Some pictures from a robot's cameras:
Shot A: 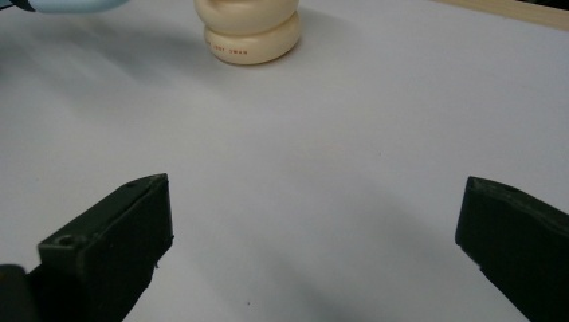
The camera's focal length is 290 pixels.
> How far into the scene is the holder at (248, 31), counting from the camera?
0.264 meters
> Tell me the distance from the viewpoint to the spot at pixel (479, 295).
0.152 meters
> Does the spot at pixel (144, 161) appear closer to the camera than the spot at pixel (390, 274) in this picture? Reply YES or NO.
NO
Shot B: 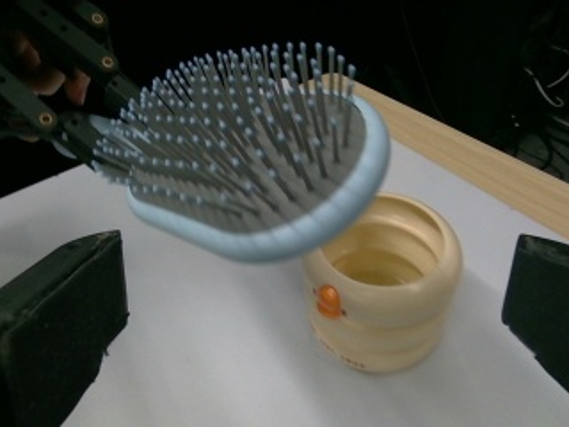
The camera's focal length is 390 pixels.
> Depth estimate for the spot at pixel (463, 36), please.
1.250 meters
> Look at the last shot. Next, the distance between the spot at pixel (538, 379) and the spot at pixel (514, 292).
0.243 meters
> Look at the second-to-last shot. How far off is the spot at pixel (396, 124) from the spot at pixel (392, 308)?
0.138 meters
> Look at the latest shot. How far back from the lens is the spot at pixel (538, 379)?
0.271 meters
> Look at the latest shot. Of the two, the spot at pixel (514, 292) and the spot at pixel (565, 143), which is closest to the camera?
the spot at pixel (514, 292)
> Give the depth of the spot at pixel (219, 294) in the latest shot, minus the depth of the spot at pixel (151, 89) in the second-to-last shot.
0.058 meters
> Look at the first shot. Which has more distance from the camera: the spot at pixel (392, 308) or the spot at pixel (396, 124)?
the spot at pixel (396, 124)
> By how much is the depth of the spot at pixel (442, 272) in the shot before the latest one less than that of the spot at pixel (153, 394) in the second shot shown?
0.130 meters
